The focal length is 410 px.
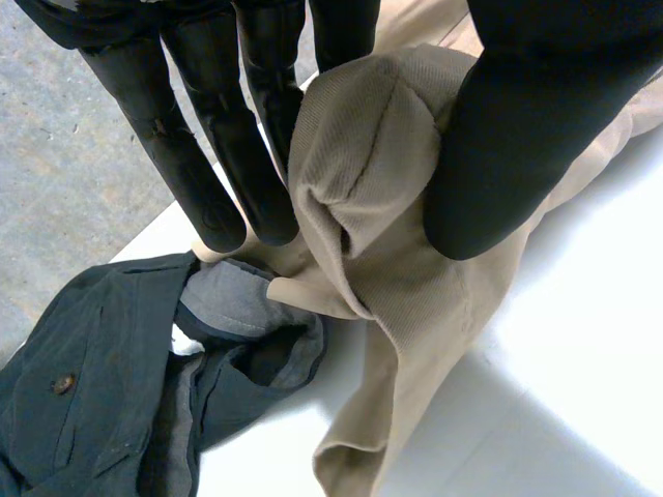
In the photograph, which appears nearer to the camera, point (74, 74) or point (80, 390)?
point (80, 390)

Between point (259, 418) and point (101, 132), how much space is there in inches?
18.33

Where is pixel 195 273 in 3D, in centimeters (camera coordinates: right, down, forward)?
(-9.8, 1.6, 29.0)

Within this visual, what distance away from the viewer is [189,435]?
239 mm

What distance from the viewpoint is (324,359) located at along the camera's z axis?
0.237 m

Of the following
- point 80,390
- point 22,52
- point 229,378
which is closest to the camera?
point 229,378

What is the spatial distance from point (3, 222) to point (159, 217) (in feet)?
0.599

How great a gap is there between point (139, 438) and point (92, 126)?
1.450 ft

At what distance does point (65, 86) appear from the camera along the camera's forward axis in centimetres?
49.1

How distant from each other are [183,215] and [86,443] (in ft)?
1.093

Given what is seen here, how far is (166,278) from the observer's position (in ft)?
0.964

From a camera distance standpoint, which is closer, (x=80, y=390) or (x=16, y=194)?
(x=80, y=390)

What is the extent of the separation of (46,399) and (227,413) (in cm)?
19.0

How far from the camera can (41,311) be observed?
1.870 feet

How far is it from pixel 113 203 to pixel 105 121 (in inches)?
4.31

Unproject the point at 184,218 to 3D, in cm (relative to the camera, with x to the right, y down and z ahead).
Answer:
(-19.6, -4.4, 54.1)

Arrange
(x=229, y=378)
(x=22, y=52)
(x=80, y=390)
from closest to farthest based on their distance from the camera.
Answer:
(x=229, y=378) < (x=80, y=390) < (x=22, y=52)

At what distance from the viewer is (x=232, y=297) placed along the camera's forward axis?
24.2cm

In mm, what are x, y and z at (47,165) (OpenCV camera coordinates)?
(-362, -110, 511)

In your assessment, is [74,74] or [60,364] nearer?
[60,364]

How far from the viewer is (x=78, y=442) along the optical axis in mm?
274

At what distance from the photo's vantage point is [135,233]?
591 mm

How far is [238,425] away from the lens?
0.231 metres
